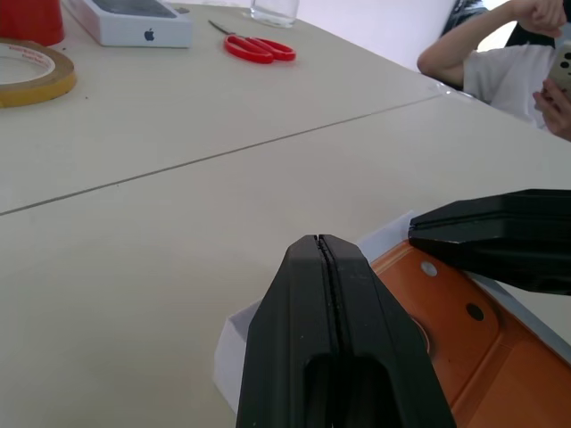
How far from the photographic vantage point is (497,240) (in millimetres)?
117

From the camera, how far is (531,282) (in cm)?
12.5

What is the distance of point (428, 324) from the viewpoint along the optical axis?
0.112 m

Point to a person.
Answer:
(500, 61)

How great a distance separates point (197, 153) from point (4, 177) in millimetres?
101

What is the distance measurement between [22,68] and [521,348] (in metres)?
0.345

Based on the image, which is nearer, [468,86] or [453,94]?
[453,94]

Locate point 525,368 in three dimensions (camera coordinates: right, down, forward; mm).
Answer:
(75, 48, 109)

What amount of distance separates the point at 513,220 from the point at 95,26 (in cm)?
38.9

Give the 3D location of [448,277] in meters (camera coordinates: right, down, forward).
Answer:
(0.060, 0.023, 0.130)

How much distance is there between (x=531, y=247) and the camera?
0.376ft

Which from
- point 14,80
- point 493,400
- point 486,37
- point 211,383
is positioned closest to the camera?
point 493,400

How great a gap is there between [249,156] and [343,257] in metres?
0.173

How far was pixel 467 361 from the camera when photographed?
10.5 cm

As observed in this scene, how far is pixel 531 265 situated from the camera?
117 millimetres

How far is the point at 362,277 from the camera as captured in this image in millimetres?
71

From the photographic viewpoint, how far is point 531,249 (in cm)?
11.5

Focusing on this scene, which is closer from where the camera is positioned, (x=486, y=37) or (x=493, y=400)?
(x=493, y=400)
